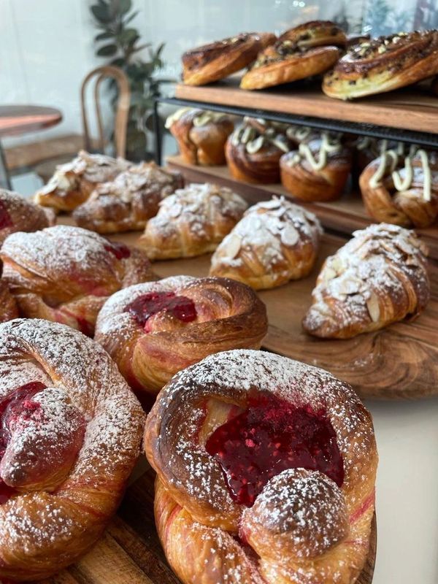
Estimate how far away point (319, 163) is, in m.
0.68
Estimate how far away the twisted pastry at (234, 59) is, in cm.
69.3
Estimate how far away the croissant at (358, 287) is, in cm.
53.4
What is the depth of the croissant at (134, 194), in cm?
71.1
